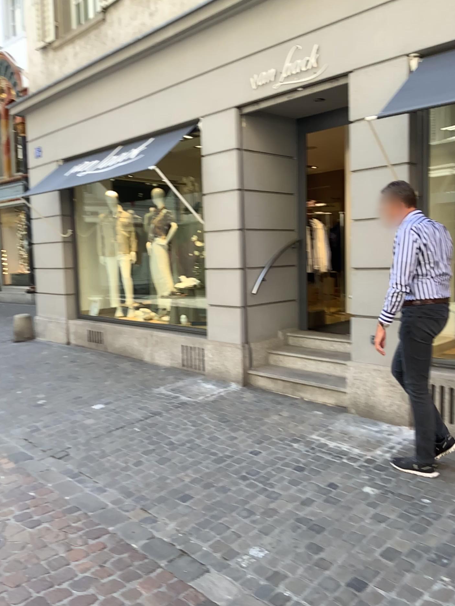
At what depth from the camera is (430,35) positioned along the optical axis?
12.4 ft

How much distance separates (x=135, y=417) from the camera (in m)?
4.60

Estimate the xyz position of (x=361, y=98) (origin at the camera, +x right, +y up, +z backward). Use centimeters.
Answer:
(110, 167, -422)

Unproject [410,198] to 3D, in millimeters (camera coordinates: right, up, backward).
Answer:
(1139, 651, -3227)

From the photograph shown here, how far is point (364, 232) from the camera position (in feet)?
14.2

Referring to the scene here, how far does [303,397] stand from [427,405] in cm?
175

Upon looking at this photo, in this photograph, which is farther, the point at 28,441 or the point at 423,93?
the point at 28,441

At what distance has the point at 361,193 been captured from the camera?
14.1 ft

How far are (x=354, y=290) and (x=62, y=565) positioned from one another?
9.95 feet

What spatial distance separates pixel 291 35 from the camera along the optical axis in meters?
4.70

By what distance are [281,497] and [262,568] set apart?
26.3 inches

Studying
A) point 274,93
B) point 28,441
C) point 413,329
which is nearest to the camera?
point 413,329

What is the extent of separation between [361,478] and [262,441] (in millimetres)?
882

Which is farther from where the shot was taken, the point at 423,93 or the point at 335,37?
the point at 335,37

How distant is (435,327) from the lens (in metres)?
3.13

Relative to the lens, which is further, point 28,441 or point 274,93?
point 274,93

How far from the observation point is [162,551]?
2.65 metres

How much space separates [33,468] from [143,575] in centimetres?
153

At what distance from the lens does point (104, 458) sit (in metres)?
3.78

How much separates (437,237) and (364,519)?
1712 millimetres

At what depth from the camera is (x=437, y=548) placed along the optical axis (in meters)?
2.58

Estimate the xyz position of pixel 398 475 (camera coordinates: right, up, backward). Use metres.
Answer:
(1.10, -1.11, -3.35)

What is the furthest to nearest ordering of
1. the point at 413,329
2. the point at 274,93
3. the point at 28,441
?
the point at 274,93
the point at 28,441
the point at 413,329
